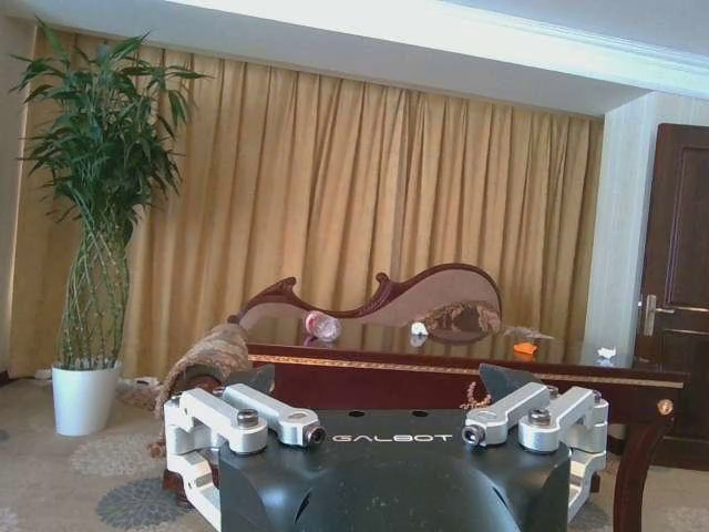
<question>what depth is the orange scrap at (525, 348) at</question>
<answer>1.24m</answer>
<question>Depth to pixel (616, 205), please.</question>
<answer>2.90m</answer>
<question>From where this photo was taken, how far away is pixel (420, 184)?</question>
<answer>3.31m</answer>
